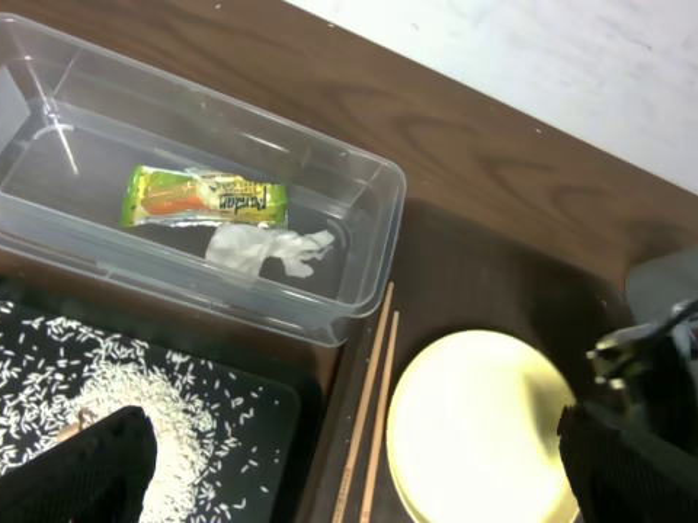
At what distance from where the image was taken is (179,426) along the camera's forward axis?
35.6 cm

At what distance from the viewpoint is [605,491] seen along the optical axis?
78mm

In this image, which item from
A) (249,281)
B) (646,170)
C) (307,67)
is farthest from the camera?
(646,170)

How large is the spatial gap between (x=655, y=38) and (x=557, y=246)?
9.03 inches

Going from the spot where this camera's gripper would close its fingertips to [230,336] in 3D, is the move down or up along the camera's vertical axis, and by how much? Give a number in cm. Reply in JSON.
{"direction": "down", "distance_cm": 2.8}

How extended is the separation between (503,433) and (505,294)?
0.450ft

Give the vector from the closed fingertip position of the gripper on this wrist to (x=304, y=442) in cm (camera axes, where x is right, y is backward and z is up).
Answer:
(-3.5, -28.1, -11.1)

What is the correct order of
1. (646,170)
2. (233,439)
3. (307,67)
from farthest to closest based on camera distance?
(646,170) → (307,67) → (233,439)

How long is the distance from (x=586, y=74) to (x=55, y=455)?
0.600 meters

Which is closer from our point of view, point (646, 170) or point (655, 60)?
point (655, 60)

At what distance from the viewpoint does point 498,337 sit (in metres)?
0.458

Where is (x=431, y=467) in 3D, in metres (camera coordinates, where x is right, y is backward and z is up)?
(0.070, -0.397, -0.174)

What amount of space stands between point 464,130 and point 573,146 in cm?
15.8

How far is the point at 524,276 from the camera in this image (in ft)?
1.636

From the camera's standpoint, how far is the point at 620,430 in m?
0.079

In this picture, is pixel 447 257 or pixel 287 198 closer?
pixel 287 198

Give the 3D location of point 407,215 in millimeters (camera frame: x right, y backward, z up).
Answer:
(60, -484, 47)

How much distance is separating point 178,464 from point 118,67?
0.971 feet

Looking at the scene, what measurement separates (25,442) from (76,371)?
55 millimetres

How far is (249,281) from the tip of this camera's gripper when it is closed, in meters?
0.249

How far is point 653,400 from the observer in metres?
0.316

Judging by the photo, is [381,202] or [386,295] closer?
[381,202]

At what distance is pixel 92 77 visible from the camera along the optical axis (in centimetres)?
36.3

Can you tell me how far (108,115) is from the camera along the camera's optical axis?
0.406 meters

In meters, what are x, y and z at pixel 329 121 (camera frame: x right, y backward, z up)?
(-0.021, -0.504, 0.150)

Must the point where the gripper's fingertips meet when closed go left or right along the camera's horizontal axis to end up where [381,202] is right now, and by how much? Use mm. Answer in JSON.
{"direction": "right", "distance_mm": 27}

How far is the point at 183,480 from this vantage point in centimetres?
34.4
